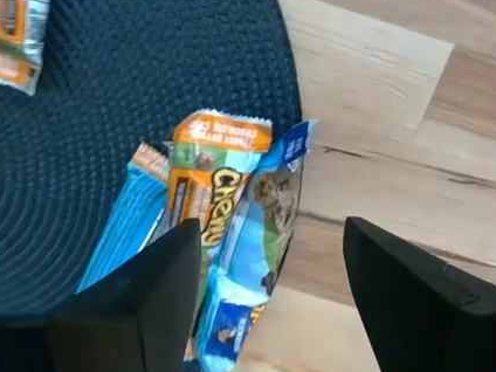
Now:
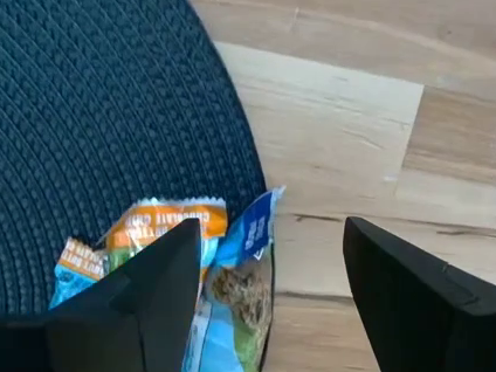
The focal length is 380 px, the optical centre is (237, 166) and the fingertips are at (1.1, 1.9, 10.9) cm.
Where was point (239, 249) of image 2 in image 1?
[279, 160]
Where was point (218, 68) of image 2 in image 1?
[275, 11]
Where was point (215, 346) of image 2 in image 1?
[247, 242]
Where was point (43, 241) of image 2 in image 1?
[114, 143]
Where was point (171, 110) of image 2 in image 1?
[231, 43]
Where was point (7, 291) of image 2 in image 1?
[81, 181]
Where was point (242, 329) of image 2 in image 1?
[271, 229]
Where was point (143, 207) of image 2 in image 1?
[204, 115]
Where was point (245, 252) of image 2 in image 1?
[284, 162]
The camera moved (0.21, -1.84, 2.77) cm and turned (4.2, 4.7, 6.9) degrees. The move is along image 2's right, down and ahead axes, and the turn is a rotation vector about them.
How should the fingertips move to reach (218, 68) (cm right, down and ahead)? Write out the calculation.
Same point in image 1: (275, 11)
Lens distortion: small
Corrected for the turn = (275, 11) rotated by (-4.2, -4.7, -6.9) degrees = (227, 41)
Disparity in y = 41 - 68 = -27 px
Pixels from centre = 41 - 166 = -125 px
Depth = (focal length * move down - pixels from centre * move ahead) / disparity = (380 * (-1.84) - (-125) * 2.77) / (-27) = (-699.2 - (-346.25)) / (-27) = -352.95 / (-27) = 13.1 cm
Right of the camera = (x - centre x) * depth / focal length = (218 - 237) * 13.1 / 380 = -0.7 cm
Down from the camera = (y - centre y) * depth / focal length = (68 - 166) * 13.1 / 380 = -3.4 cm
Offset = (right, down, depth) - fingertips = (-0.7, -3.4, 13.1) - (1.1, 1.9, 10.9) = (-1.8, -5.3, 2.2) cm
Between the fingers? no
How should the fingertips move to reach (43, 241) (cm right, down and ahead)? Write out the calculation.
Same point in image 1: (114, 143)
Lens distortion: small
Corrected for the turn = (114, 143) rotated by (-4.2, -4.7, -6.9) degrees = (78, 188)
Disparity in y = 188 - 241 = -53 px
Pixels from centre = 188 - 166 = 22 px
Depth = (focal length * move down - pixels from centre * move ahead) / disparity = (380 * (-1.84) - 22 * 2.77) / (-53) = (-699.2 - 60.94) / (-53) = -760.14 / (-53) = 14.3 cm
Right of the camera = (x - centre x) * depth / focal length = (43 - 237) * 14.3 / 380 = -7.3 cm
Down from the camera = (y - centre y) * depth / focal length = (241 - 166) * 14.3 / 380 = 2.8 cm
Offset = (right, down, depth) - fingertips = (-7.3, 2.8, 14.3) - (1.1, 1.9, 10.9) = (-8.4, 0.9, 3.4) cm
Between the fingers? no
